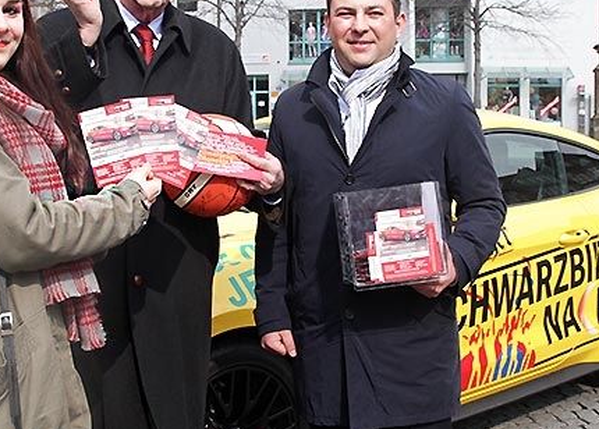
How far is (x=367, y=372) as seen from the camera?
106 inches

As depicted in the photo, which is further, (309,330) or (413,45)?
(413,45)

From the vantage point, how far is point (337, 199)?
101 inches

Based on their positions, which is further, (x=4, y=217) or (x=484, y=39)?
(x=484, y=39)

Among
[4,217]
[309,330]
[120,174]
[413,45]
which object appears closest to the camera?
[4,217]

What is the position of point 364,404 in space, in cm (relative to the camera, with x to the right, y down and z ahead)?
(19, 55, 269)

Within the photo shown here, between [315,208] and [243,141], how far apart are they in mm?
318

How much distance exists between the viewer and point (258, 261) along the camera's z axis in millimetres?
2919

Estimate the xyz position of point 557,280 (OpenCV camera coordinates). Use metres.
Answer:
(1.24, 0.32, 4.47)

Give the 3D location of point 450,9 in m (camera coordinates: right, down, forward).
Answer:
(7.16, -9.73, 43.51)

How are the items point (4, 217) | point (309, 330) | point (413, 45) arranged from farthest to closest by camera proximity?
point (413, 45) → point (309, 330) → point (4, 217)

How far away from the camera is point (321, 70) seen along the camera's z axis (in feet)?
9.34

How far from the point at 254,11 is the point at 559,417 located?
123 ft

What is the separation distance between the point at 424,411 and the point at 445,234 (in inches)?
20.4

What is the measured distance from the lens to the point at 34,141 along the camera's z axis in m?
2.13

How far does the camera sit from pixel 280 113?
288 cm

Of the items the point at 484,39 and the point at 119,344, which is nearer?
the point at 119,344

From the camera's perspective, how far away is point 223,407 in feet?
11.8

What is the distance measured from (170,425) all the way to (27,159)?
1122 millimetres

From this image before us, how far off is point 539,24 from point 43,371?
44684 mm

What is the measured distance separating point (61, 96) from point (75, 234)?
0.48 meters

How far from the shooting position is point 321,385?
9.12 feet

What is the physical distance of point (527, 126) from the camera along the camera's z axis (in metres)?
4.82
